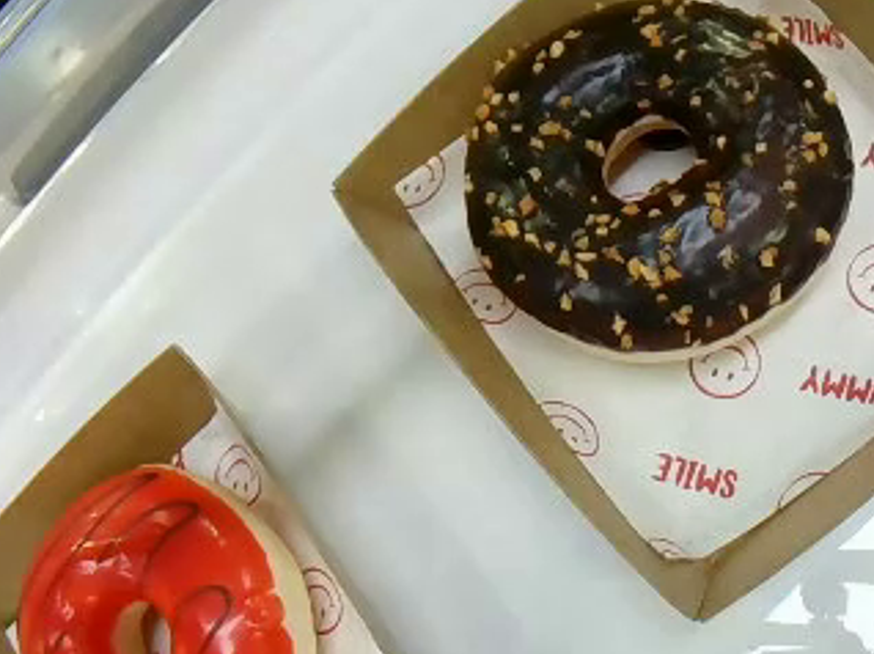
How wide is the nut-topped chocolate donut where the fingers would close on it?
91 mm
